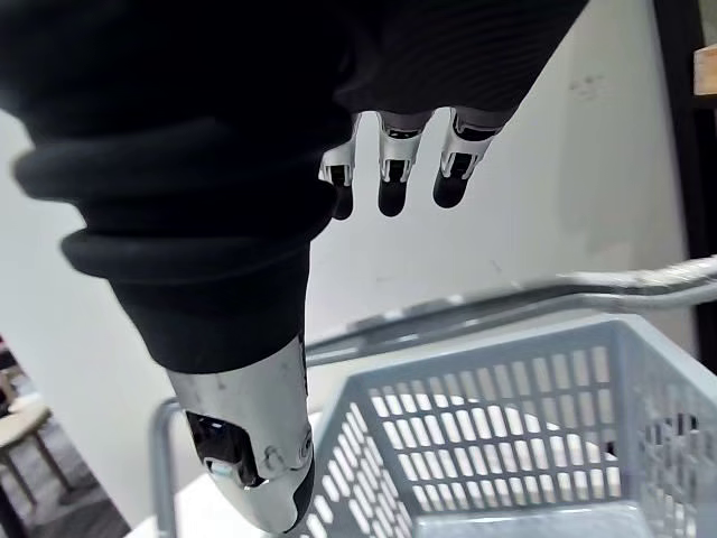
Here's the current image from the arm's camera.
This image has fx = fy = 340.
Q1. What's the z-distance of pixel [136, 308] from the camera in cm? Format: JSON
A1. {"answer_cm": 6.9}

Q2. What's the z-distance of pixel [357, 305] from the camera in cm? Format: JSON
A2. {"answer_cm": 64.1}

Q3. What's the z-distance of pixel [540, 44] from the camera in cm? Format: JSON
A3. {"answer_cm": 6.2}

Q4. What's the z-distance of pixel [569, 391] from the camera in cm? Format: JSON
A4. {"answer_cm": 31.3}

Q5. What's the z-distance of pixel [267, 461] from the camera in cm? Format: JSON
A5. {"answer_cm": 11.4}

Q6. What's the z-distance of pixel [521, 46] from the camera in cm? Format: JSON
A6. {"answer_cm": 6.0}

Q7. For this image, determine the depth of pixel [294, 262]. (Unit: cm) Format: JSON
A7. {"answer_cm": 7.1}

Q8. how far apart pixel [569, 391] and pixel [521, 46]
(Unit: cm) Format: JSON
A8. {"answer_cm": 33.9}

